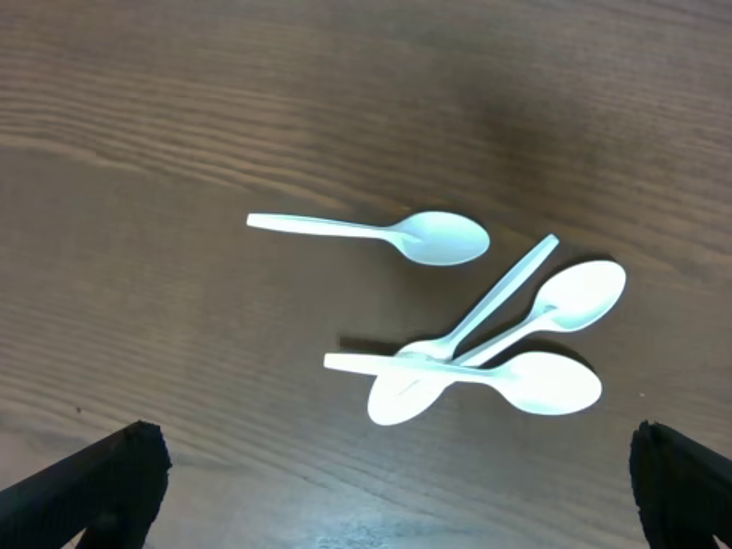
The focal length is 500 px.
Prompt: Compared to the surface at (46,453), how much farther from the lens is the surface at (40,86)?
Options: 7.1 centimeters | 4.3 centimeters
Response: 7.1 centimeters

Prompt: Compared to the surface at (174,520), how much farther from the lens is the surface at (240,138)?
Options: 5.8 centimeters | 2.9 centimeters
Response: 5.8 centimeters

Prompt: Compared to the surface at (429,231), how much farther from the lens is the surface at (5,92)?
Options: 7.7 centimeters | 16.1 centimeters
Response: 7.7 centimeters

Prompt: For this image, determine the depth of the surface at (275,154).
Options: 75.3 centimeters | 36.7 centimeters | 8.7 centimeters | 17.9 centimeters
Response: 36.7 centimeters

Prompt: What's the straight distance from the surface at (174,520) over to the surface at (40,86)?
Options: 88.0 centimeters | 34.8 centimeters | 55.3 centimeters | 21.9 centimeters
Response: 34.8 centimeters

